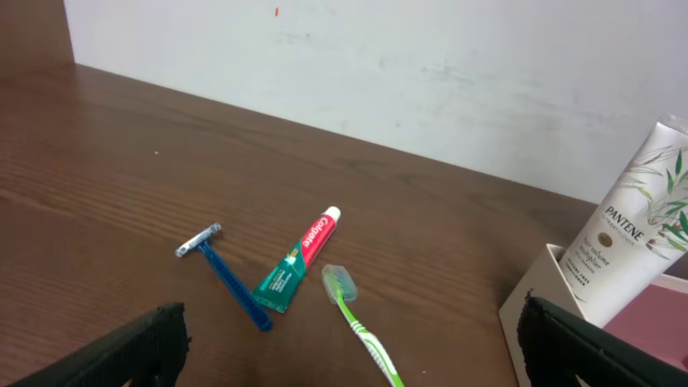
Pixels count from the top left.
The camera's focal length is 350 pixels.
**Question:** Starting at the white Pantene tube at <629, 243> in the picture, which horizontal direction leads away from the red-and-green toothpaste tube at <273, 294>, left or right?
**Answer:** right

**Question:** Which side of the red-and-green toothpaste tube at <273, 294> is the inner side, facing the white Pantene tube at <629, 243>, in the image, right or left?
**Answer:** right

